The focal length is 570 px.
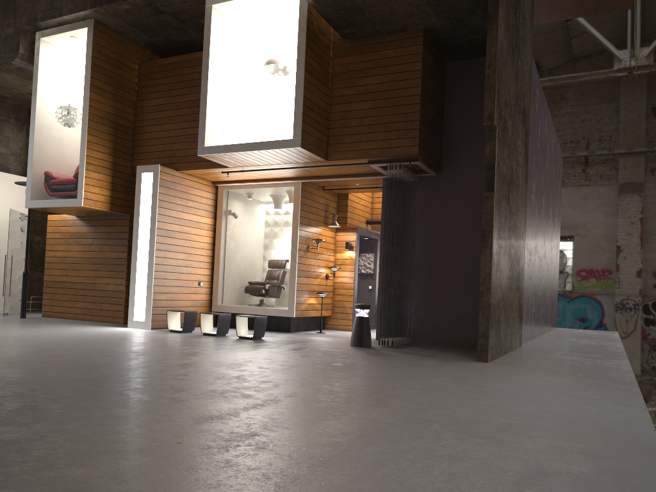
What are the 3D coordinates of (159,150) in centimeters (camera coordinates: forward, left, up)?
(1125, 333, 245)

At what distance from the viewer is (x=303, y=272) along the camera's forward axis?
37.6ft

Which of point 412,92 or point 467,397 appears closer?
point 467,397

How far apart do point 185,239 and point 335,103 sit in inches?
161

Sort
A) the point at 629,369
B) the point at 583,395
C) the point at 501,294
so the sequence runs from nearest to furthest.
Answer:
1. the point at 583,395
2. the point at 629,369
3. the point at 501,294

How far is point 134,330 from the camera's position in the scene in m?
10.2

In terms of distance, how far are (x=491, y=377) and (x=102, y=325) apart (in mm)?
7850

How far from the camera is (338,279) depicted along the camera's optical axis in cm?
1269

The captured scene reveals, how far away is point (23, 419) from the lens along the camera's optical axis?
346 cm

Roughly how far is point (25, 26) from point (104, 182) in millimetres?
3453

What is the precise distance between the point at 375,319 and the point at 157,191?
5961 millimetres

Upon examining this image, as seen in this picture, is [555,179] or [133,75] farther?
[555,179]

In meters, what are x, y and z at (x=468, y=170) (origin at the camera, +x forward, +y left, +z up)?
(9.93, -2.46, 1.81)

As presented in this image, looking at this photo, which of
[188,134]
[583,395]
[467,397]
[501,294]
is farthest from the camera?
[188,134]

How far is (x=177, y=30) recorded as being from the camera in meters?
10.9

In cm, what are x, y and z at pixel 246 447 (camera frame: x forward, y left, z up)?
(308, 44, -94)

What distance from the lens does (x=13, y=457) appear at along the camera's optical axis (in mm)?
2730

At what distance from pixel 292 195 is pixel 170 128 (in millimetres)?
2748

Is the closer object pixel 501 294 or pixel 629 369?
pixel 629 369

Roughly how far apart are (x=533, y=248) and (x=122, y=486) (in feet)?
37.6

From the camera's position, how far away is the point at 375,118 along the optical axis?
30.3 ft

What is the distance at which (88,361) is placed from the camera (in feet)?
19.8

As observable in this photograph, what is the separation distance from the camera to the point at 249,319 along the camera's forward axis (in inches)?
467
